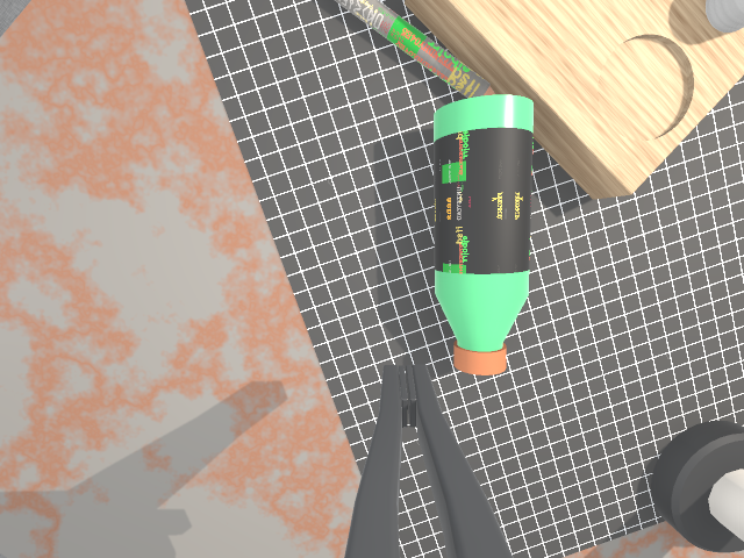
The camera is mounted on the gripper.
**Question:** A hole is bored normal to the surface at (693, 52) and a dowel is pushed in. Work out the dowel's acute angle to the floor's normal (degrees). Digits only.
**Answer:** 1

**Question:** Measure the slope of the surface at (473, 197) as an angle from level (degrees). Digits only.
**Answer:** 27

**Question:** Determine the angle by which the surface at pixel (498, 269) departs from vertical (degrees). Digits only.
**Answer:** 89

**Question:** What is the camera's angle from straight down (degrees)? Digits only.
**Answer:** 8

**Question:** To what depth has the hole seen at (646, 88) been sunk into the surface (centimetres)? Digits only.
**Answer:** 0.4

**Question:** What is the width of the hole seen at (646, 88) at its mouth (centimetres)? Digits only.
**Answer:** 5.4

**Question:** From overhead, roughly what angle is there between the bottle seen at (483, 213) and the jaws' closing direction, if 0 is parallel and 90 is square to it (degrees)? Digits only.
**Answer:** 90

